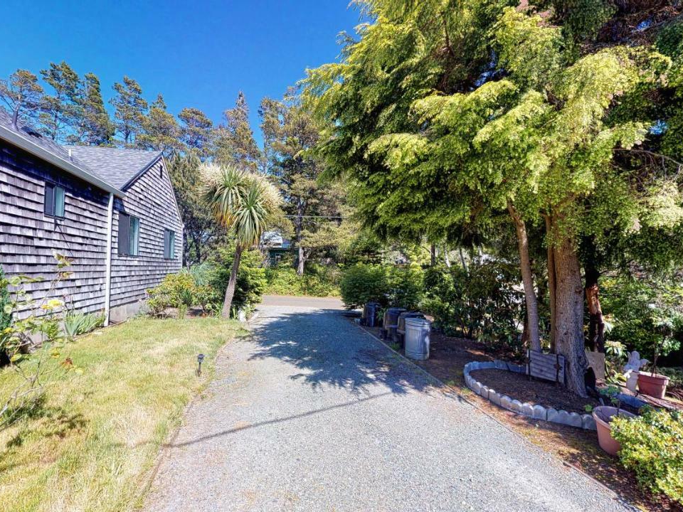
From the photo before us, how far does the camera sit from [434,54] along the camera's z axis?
14.8 feet

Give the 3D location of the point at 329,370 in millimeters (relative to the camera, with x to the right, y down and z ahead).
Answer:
(-247, 2053, 5561)

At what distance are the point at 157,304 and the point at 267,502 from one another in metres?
8.47

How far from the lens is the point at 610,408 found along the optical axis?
3895 mm

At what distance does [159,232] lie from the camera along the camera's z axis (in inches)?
452

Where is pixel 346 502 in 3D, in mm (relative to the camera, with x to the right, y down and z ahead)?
(26, 1983, 2514)

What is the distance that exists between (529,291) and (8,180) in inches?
362

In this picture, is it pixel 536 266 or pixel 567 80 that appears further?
pixel 536 266

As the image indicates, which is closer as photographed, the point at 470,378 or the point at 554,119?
the point at 554,119

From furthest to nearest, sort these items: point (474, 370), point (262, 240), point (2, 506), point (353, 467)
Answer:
point (262, 240) → point (474, 370) → point (353, 467) → point (2, 506)

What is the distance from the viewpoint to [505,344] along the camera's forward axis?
788 centimetres

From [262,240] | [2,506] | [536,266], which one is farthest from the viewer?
[262,240]

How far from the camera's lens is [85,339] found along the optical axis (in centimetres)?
617

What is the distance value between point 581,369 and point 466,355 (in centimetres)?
221

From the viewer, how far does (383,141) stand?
13.0 feet

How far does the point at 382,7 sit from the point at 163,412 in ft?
20.1

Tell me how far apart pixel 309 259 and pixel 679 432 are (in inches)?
833

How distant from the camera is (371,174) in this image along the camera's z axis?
5032mm

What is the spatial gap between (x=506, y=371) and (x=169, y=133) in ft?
95.0

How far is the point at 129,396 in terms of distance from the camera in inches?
149

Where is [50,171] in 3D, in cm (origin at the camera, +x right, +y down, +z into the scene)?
(-601, -174, 604)

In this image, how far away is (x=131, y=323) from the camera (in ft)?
26.2

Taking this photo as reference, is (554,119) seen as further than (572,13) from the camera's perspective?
No
